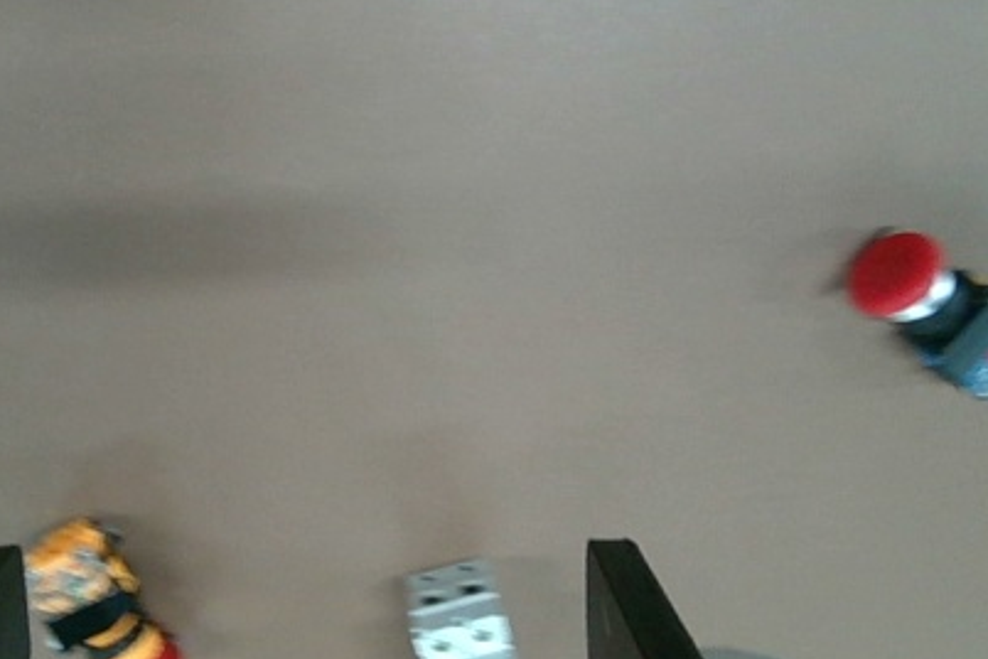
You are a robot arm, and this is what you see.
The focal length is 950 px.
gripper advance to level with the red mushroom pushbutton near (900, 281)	8.1 in
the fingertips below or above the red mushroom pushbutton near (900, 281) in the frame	Below
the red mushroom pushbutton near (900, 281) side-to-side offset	Right by 8.7 in
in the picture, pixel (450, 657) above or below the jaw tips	Below
